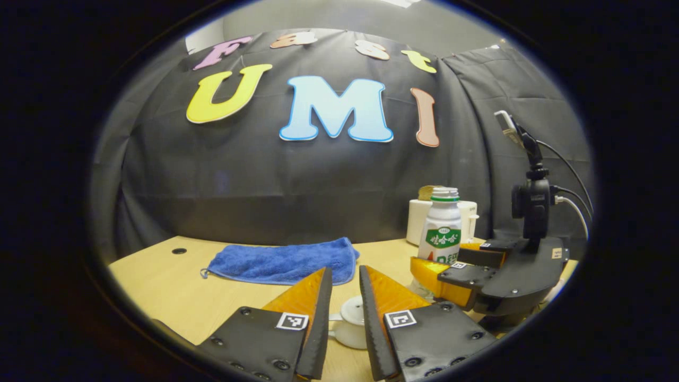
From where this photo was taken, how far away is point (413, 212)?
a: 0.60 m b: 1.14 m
a
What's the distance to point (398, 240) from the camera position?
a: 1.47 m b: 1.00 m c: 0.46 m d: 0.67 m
d
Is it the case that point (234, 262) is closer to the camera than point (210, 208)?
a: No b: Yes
b
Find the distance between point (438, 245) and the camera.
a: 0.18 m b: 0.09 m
a
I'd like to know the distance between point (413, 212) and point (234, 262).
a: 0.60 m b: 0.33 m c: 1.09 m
a
